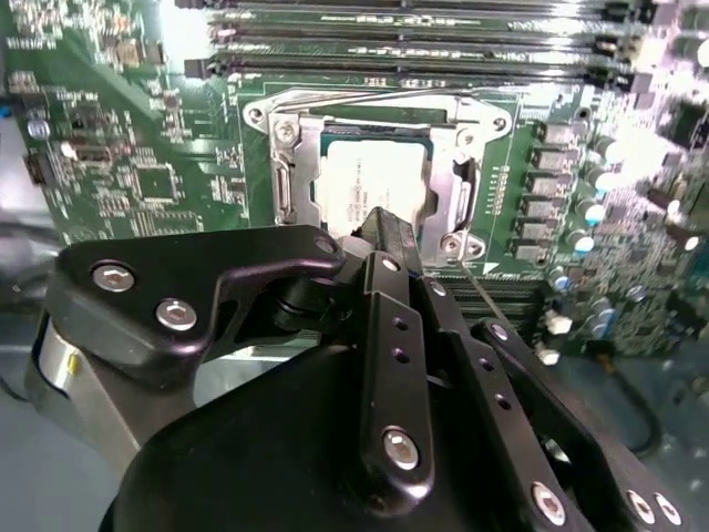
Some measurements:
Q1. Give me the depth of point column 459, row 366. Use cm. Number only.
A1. 9.5

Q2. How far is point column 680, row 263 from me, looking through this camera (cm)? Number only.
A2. 20.3

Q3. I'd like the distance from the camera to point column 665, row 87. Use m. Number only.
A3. 0.163

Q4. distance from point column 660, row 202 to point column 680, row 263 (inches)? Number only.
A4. 1.7

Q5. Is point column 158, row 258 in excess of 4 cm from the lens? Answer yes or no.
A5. Yes.

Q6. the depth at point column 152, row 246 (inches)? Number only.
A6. 3.3

